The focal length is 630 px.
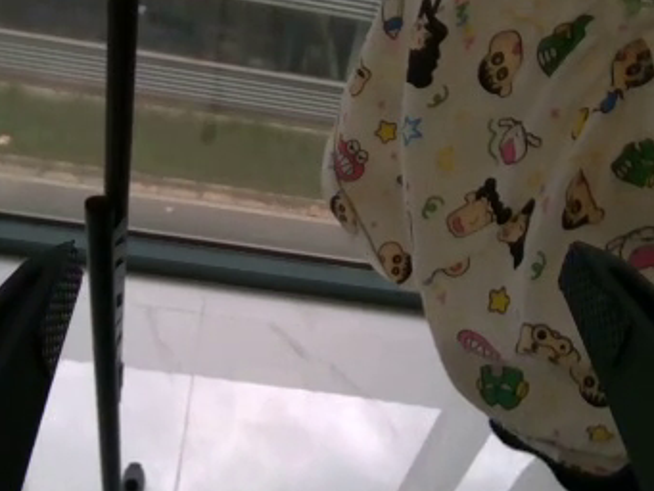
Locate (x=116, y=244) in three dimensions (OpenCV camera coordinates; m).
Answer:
(-0.179, -0.001, 0.515)

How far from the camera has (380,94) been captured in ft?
2.021

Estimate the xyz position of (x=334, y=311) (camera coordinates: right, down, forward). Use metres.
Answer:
(0.015, 0.164, 1.542)

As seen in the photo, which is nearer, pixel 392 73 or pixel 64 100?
pixel 392 73

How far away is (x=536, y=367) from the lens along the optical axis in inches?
22.64

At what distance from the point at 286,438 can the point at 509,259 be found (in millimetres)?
811

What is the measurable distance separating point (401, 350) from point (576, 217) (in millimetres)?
1005

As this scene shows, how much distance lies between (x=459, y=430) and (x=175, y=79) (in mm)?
966

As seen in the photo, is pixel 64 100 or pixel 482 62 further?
pixel 64 100

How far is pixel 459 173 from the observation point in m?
0.570

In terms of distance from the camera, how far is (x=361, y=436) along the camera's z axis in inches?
50.23

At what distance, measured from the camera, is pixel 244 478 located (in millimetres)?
1145

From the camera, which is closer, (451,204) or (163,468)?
(451,204)

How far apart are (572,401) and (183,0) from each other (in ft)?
3.437

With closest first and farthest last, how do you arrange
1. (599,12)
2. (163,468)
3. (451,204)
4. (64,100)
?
(599,12) < (451,204) < (163,468) < (64,100)

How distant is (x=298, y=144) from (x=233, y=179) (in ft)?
0.599

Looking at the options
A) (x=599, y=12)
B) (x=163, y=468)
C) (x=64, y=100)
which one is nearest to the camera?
(x=599, y=12)

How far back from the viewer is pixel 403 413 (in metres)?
1.346

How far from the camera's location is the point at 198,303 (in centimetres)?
147.2

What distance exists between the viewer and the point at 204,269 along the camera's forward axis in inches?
60.01

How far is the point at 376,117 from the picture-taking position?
630 millimetres

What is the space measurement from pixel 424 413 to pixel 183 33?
947 mm

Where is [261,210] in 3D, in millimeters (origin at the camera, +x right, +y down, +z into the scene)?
(-167, -87, 1569)
